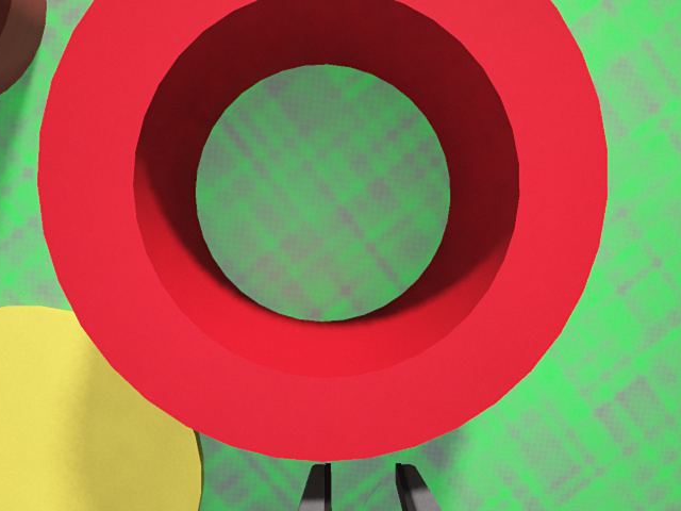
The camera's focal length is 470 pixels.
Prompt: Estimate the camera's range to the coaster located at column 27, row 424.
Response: 13.7 cm from the camera.

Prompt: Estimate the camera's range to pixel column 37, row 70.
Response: 13.1 cm from the camera.

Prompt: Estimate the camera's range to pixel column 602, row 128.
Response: 9.4 cm from the camera.

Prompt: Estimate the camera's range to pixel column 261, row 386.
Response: 9.5 cm from the camera.

